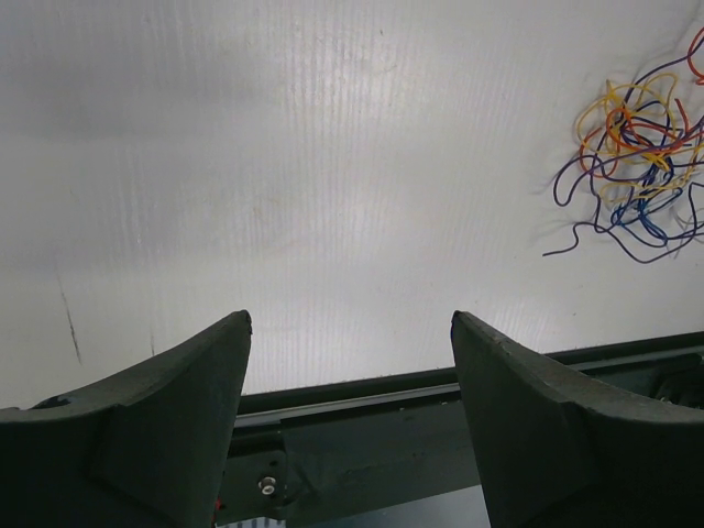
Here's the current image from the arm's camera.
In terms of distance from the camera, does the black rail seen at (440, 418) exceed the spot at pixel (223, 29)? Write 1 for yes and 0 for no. 1
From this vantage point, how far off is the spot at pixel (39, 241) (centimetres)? 21.6 cm.
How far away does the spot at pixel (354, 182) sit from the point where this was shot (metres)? 0.254 m.
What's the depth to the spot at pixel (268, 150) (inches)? 9.1 in.
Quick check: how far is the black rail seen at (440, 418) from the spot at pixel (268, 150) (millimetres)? 275 mm.
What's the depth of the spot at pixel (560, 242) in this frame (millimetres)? 328 mm.
